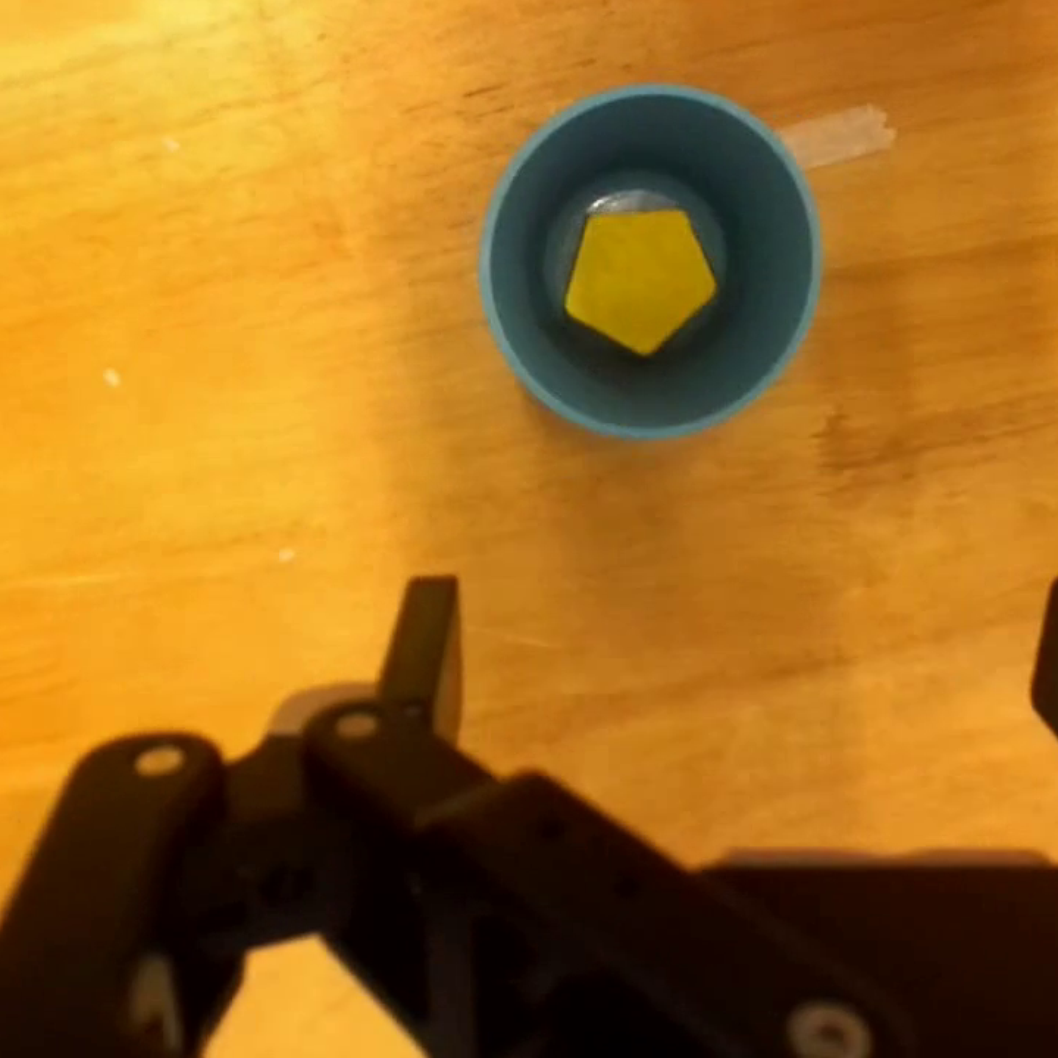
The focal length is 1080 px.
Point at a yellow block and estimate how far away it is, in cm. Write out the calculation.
Location: (639, 278)
Endpoints: (609, 340), (675, 208)
Span in the image = √((675 - 609)² + (340 - 208)²) = 148 px
True span ≈ 4.2 cm
Distance from the camera = focal length × true span / span in the image = 1080 × 4.2 / 148 = 30.6 cm
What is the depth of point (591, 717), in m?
0.360
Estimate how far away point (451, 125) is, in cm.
32.0
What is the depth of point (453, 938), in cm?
9.6
